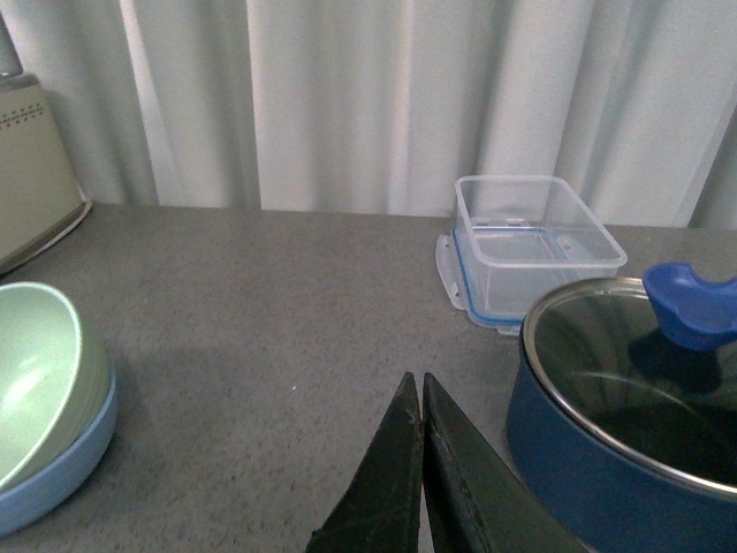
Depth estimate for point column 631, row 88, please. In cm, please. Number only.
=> 53.8
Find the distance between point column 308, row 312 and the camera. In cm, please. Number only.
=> 44.1
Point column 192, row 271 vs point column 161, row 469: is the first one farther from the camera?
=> Yes.
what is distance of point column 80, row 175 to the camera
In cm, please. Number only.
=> 62.9
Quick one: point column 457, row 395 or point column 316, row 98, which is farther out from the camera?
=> point column 316, row 98
